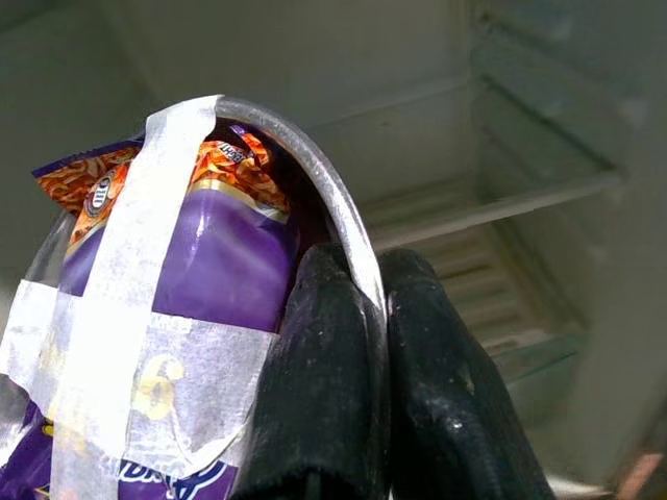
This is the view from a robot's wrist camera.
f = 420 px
**Tell me how far into the scene the spot at (x=233, y=134) sits, measured from the camera.**
~10.8 cm

**Along the viewing direction, how far away is the bowl near (x=344, y=223)?**
~8.3 cm

**Would you say the spot at (x=337, y=178) sits under 4 cm away from the camera? Write 1 for yes and 0 for no.**
0

**What's the straight distance from the spot at (x=233, y=134) over to the bowl near (x=344, y=223)?**
~4.5 cm

